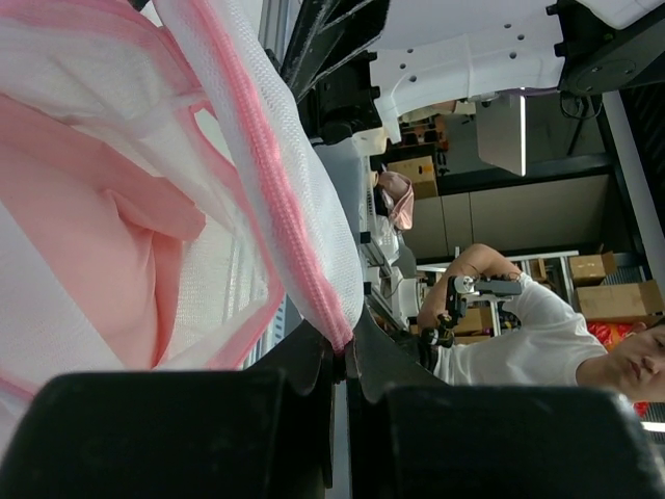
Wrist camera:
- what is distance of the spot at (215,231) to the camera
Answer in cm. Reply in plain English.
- The spot at (215,231) has a depth from the camera of 39.1 cm.
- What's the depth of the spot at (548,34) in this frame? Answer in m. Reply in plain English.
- The z-distance from the camera to the spot at (548,34) is 0.402 m.
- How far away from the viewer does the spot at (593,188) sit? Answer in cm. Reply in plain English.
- Along the camera's viewing axis, the spot at (593,188) is 399.9 cm out.
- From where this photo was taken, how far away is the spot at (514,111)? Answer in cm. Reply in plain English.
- Measured from the camera, the spot at (514,111) is 101.0 cm away.
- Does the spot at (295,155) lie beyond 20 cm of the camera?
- No.
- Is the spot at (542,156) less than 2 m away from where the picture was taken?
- No.
